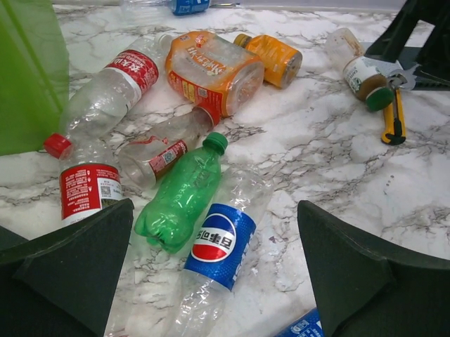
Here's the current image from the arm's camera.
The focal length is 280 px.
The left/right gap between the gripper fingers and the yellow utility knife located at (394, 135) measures 279 millimeters to the right.
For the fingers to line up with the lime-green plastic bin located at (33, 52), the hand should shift 192 millimeters to the left.
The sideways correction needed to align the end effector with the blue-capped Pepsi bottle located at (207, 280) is 13 millimeters to the left.
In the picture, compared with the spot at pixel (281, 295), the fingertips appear higher.
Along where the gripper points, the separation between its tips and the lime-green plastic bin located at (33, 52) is 193 millimeters.
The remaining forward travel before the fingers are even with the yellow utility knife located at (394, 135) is 249 millimeters.
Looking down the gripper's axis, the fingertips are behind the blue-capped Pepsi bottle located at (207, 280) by 9 millimeters.
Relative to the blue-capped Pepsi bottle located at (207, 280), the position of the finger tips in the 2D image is higher.
